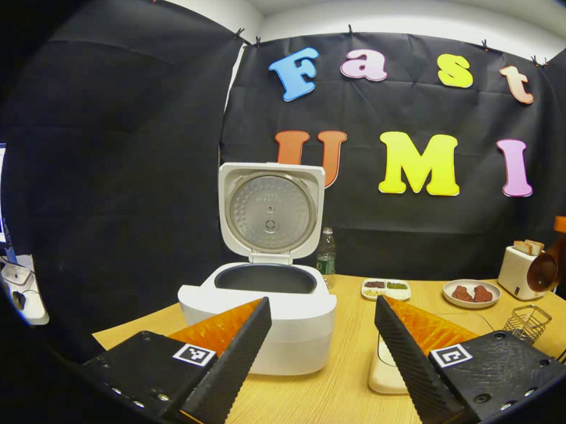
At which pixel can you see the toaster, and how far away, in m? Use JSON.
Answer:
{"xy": [522, 271], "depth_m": 0.334}

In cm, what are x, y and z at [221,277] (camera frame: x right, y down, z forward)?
(-12.5, 14.4, 41.9)

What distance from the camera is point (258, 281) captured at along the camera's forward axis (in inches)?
18.55

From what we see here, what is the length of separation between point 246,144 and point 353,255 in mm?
708

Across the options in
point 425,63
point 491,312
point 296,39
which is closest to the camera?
point 491,312

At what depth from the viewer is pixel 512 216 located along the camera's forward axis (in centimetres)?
55.6

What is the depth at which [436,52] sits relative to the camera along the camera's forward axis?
0.641m

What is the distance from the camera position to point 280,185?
1.562 feet

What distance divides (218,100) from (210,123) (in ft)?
0.488

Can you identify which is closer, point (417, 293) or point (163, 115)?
point (417, 293)

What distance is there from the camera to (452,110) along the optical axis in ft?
2.180

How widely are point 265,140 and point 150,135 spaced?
50.2 cm

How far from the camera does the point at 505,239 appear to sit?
0.576 meters

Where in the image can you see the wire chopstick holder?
[527,323]

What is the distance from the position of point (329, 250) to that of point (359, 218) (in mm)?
267

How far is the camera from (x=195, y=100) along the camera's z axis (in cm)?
85.8

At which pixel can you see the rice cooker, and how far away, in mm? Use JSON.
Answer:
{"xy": [295, 333], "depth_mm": 253}

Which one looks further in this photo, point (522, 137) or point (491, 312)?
point (522, 137)

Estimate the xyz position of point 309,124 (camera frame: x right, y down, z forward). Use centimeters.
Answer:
(9.9, -42.5, 90.3)

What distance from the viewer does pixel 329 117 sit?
875 mm
